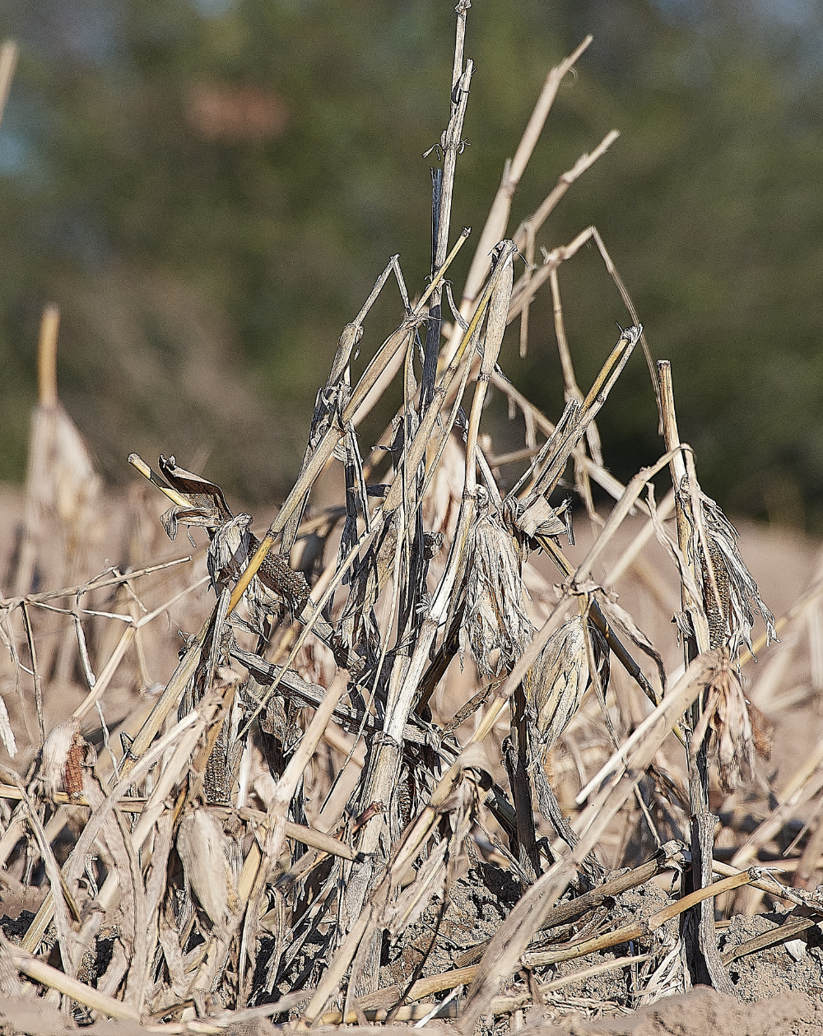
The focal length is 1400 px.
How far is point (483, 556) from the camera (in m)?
1.485
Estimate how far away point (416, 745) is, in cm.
157.4
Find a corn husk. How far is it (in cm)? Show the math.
Location: (495, 598)
Opposite edges: (479, 490), (498, 675)
Apparent size = √((498 - 479)² + (675 - 490)²) = 186 px
Actual size ≈ 19.7 cm
Distance from the camera = focal length · actual size / apparent size = 1400 · 19.7 / 186 = 148.3 cm
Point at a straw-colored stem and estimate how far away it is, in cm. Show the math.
Location: (338, 433)
Opposite edges: (229, 610), (466, 231)
Apparent size = √((466 - 229)² + (610 - 231)²) = 447 px
Actual size ≈ 47.7 cm
Distance from the camera = focal length · actual size / apparent size = 1400 · 47.7 / 447 = 149.4 cm
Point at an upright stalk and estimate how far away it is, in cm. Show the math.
Location: (699, 759)
Opposite edges: (662, 360), (719, 991)
Apparent size = √((719 - 662)² + (991 - 360)²) = 634 px
Actual size ≈ 70.6 cm
Distance from the camera = focal length · actual size / apparent size = 1400 · 70.6 / 634 = 155.9 cm
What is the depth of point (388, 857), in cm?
150.2
